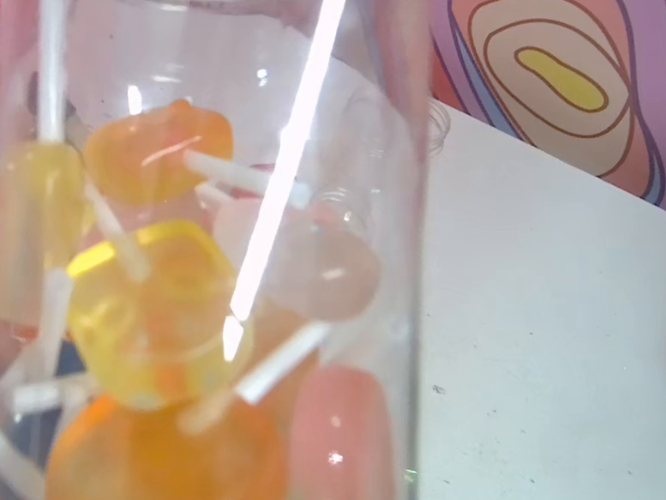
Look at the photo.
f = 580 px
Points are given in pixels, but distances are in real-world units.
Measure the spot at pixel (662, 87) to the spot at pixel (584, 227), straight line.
About 16.1 cm
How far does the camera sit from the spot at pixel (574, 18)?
About 65.4 cm
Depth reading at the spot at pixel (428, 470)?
About 42.0 cm
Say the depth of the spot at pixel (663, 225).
About 65.1 cm
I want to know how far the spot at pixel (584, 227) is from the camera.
About 61.7 cm
